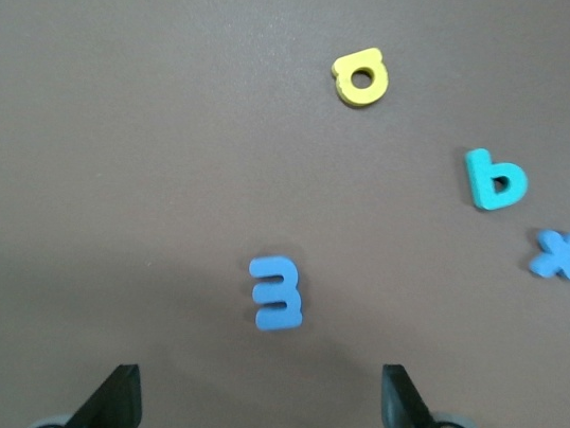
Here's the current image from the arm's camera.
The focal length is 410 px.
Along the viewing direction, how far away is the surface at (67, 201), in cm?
20.9

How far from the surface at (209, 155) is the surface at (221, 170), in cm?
1.0

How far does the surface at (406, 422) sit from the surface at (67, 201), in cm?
18.5

